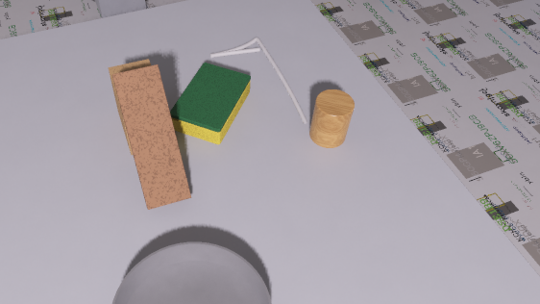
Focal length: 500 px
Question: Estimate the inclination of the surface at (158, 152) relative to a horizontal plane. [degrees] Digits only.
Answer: 43

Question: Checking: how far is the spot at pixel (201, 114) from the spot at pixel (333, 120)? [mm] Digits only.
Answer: 157

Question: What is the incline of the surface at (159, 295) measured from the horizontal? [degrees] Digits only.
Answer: 0

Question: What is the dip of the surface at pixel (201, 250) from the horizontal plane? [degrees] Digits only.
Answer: 85

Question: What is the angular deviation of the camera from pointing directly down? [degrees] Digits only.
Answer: 40

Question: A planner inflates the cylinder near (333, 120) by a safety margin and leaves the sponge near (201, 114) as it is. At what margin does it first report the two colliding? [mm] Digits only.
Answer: 94

